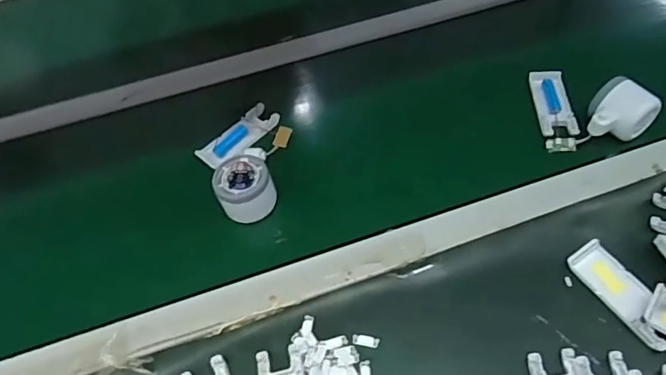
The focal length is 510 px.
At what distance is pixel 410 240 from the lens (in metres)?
0.53

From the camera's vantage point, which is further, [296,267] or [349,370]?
[296,267]

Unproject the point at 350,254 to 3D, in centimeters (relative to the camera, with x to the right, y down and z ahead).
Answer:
(1.9, 6.8, 52.5)

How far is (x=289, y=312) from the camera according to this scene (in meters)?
0.50

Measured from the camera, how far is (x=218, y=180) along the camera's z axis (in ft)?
1.77

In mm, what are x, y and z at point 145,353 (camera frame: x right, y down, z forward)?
(-170, 151, 490)

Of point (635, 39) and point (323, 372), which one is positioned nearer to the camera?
point (323, 372)

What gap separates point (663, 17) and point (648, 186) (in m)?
0.47

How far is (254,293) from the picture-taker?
51.4cm

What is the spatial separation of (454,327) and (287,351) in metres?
0.15

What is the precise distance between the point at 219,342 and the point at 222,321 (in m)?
0.02

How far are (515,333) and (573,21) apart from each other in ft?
1.89

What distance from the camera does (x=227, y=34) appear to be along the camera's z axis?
801 mm

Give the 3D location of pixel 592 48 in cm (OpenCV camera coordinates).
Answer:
(44.1, -23.6, 82.4)

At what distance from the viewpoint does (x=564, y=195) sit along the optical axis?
53.1 cm

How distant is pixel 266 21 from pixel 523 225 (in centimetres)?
50.5

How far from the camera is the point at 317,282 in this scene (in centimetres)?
51.5

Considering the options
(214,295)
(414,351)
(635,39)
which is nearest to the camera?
(414,351)

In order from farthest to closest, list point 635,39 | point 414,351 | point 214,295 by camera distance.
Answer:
point 635,39 > point 214,295 > point 414,351

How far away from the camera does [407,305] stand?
49.0cm

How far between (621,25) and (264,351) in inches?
30.16

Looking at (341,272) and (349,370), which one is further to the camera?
(341,272)

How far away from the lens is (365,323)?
489mm
